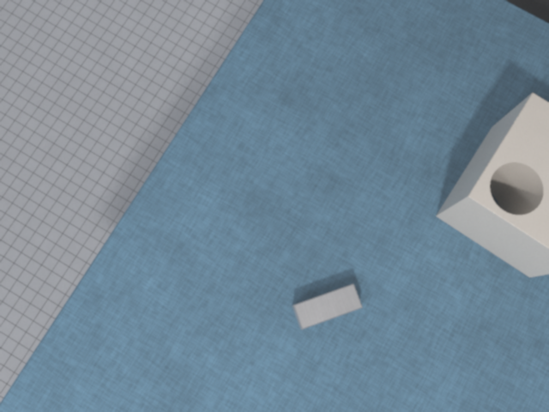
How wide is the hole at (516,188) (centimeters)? 3.9
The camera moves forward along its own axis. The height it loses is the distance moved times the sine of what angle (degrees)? 78
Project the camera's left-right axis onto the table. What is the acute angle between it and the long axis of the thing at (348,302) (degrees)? 19
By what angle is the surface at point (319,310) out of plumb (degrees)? 90
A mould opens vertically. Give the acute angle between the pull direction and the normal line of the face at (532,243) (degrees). 89
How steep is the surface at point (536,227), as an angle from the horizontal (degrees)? 0
